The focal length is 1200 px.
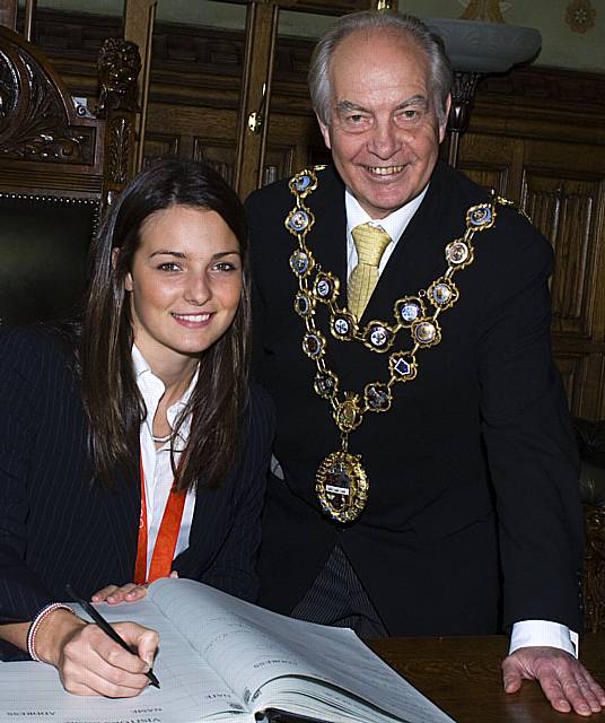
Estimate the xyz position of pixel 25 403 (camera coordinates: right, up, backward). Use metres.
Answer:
(-0.43, -0.07, -1.87)

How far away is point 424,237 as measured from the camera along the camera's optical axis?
6.73ft

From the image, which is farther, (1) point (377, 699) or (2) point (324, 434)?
(2) point (324, 434)

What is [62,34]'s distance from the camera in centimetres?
427

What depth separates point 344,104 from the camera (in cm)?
194

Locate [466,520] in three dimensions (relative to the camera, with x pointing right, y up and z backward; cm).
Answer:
(28, -28, -208)

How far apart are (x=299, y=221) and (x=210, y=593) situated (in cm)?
82

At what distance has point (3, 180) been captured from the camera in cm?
304

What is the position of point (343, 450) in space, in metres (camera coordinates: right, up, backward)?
(0.07, -0.15, -2.06)

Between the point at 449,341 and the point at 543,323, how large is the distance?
161 mm

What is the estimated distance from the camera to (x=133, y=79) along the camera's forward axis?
3.15 meters

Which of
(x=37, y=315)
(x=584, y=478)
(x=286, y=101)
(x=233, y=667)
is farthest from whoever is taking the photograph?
(x=286, y=101)

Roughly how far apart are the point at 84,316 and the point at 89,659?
0.81 m

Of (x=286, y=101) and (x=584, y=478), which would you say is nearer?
(x=584, y=478)

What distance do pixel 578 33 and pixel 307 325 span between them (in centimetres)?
357

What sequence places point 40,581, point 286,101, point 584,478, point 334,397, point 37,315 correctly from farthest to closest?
point 286,101
point 584,478
point 37,315
point 334,397
point 40,581

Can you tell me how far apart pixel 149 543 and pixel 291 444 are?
326mm

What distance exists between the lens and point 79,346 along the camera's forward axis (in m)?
1.98

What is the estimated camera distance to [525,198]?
17.5 ft

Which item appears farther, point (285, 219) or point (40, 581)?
point (285, 219)

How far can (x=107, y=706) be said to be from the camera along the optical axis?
127cm

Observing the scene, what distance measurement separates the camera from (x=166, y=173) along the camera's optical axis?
6.46 ft

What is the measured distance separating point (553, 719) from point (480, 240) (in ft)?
2.84
